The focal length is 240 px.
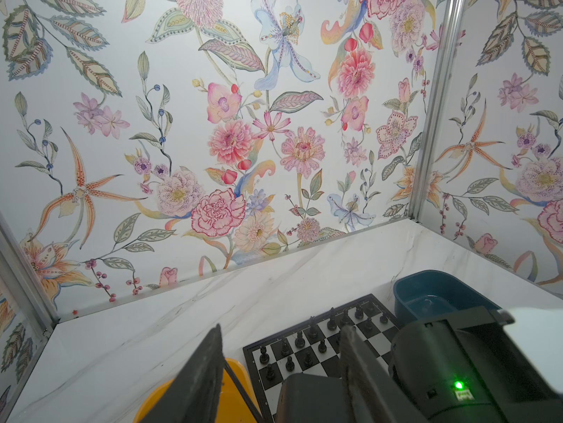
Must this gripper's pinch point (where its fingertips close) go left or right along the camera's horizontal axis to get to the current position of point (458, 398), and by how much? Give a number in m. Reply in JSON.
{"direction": "right", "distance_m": 0.091}

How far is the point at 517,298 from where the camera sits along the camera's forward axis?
56.2cm

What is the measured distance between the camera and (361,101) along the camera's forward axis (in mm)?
728

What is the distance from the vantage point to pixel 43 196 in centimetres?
51.1

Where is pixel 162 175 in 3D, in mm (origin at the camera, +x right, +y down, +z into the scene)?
(-296, -86, 590)

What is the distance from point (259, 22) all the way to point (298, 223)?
1.740ft

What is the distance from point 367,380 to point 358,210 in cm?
86.2

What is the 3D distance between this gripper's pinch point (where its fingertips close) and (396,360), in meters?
0.12

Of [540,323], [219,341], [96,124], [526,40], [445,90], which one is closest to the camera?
[219,341]

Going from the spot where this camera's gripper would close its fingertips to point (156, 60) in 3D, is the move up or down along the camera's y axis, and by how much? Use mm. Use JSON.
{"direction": "up", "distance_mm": 352}

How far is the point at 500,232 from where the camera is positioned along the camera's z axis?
0.71 meters

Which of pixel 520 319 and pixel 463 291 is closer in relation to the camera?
pixel 520 319

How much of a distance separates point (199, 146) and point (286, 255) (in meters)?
0.40

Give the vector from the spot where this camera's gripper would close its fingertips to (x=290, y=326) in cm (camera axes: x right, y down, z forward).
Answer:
(2.0, 18.7, 43.4)

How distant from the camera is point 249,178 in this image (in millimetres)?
684

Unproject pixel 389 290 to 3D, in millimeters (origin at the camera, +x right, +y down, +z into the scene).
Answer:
(275, 187, 607)

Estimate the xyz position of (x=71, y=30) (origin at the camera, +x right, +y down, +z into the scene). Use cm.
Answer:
(-39.5, -31.8, 43.8)

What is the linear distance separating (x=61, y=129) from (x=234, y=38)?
0.41 metres

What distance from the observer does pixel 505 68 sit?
62.2 cm

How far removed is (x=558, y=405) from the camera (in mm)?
108

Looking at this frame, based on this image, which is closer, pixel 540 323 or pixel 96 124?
pixel 540 323

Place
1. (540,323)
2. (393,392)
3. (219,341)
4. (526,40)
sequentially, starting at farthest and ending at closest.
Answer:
(526,40) > (540,323) > (219,341) > (393,392)

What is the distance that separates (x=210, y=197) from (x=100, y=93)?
1.032 ft

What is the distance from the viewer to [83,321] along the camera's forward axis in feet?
1.87

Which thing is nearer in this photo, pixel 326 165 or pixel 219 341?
pixel 219 341

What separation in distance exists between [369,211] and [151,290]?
776 millimetres

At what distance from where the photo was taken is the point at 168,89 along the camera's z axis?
531 millimetres
